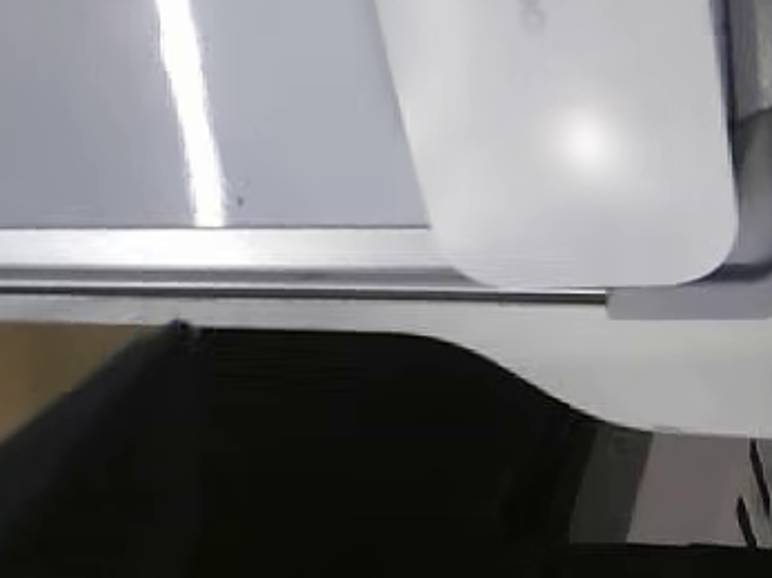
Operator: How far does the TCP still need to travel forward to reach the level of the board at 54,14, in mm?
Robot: 159
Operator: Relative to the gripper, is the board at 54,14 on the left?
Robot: Yep.
